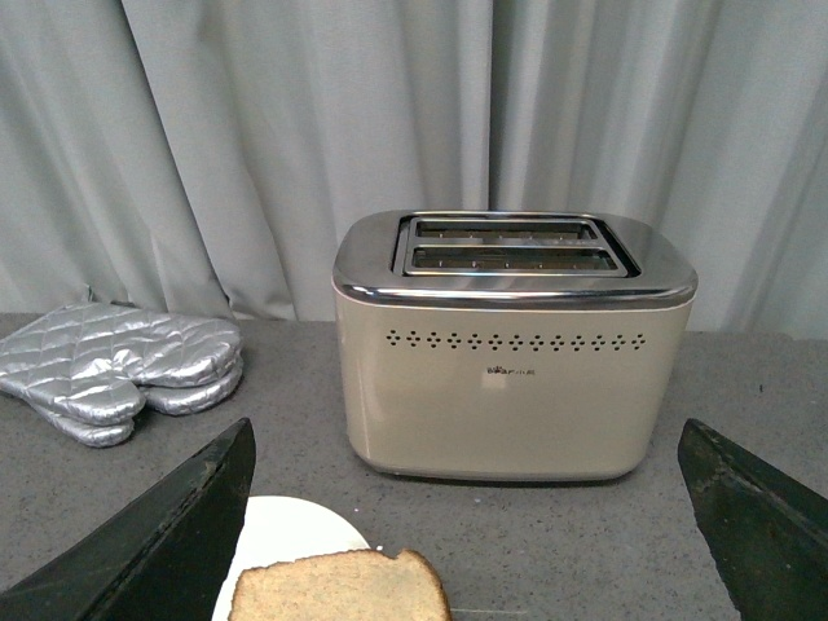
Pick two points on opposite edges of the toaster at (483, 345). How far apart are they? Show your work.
Real span ≈ 23.4 cm
Opposite edges: (340, 344), (679, 348)
Span in pixels = √((679 - 340)² + (348 - 344)²) = 339 px
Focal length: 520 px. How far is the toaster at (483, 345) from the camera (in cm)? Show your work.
Distance from the camera = focal length · real span / span in pixels = 520 · 23.4 / 339 = 35.9 cm
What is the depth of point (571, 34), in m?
0.499
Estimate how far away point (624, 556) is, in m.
0.361
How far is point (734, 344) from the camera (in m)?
0.588
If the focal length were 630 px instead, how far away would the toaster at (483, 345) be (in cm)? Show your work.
Distance from the camera = focal length · real span / span in pixels = 630 · 23.4 / 339 = 43.5 cm
